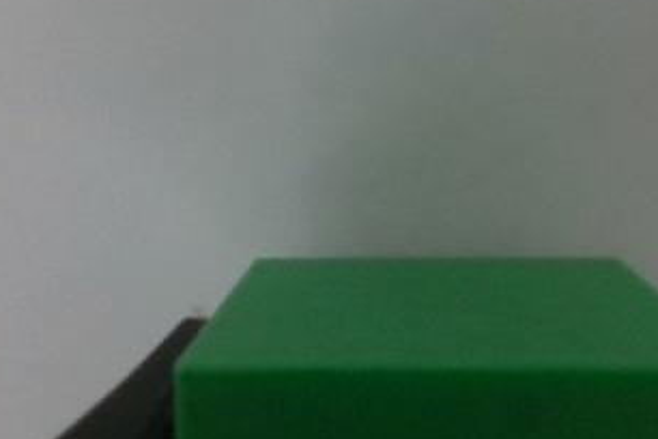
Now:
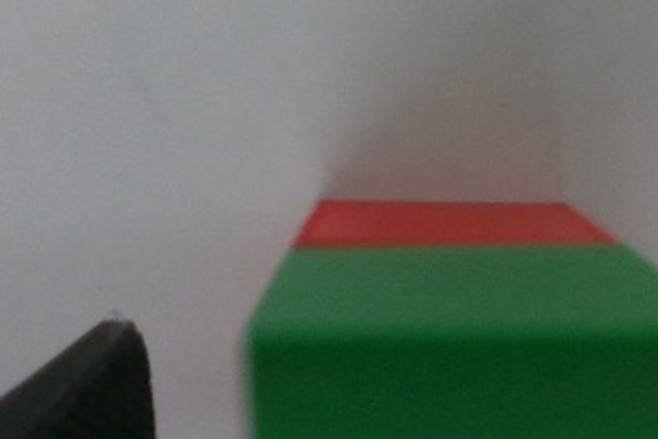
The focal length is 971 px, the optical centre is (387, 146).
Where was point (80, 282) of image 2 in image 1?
out of view
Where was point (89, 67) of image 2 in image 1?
out of view
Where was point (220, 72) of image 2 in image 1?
out of view
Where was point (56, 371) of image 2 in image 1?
on the gripper
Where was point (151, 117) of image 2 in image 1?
out of view
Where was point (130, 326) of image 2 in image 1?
on the gripper
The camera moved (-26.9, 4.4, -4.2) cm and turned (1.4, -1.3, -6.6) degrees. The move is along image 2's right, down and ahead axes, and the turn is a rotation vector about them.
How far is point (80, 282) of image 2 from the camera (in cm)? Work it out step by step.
Same point in image 1: out of view, so can't triangulate
Depth by eye ≈ 19.4 cm
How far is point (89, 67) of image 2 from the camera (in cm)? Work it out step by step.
Same point in image 1: out of view, so can't triangulate
Depth by eye ≈ 18.8 cm
